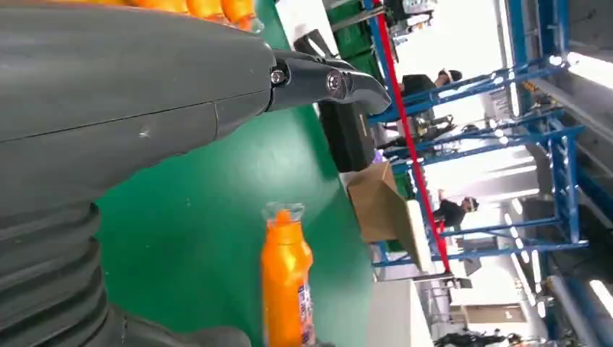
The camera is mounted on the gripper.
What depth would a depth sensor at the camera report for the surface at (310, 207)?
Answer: About 73.0 cm
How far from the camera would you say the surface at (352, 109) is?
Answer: About 89.8 cm
